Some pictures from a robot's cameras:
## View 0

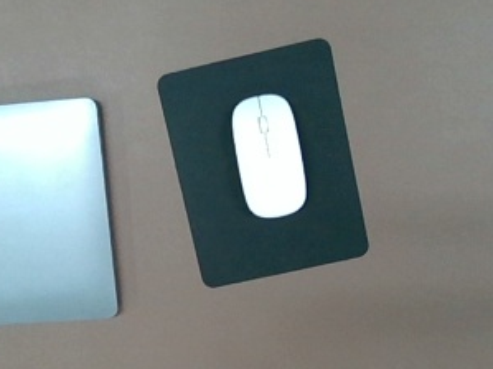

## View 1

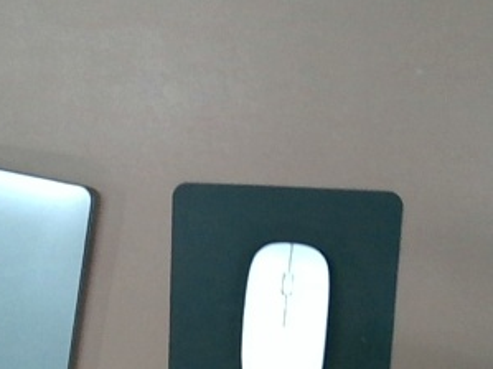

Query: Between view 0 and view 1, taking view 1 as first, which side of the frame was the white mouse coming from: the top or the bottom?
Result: the bottom
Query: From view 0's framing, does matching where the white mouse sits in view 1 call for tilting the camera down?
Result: no
